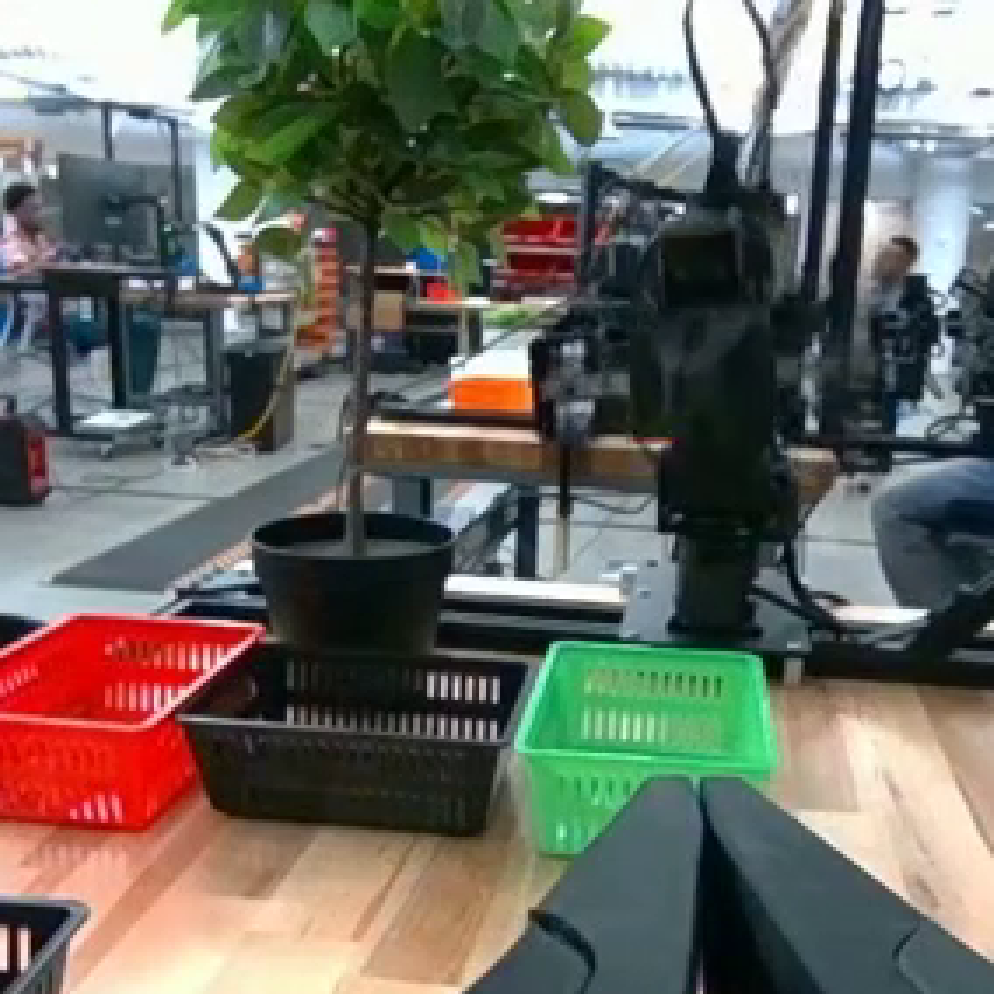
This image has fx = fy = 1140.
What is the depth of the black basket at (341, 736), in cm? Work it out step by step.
True size ~ 14.9 cm
Edge pixels: (183, 724), (500, 748)
Size in pixels = sqrt((500 - 183)**2 + (748 - 724)**2) = 318 px
Depth = focal length * true size / size in pixels = 1140 * 14.9 / 318 = 53.4 cm
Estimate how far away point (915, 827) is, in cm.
57.8
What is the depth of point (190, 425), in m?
5.63
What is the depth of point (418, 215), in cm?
60.2
